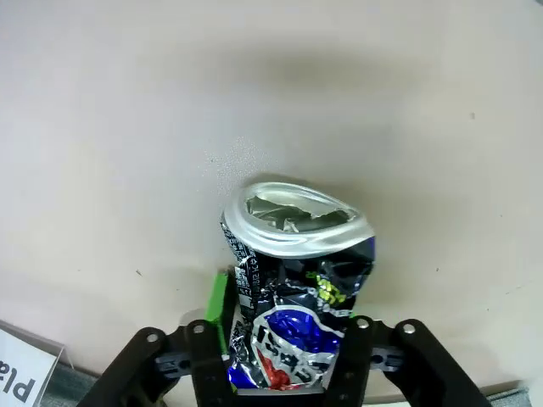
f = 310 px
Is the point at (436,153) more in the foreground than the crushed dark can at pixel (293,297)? no
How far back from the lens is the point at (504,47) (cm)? 12.1cm
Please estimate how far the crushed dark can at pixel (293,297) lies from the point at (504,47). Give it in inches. 7.0in
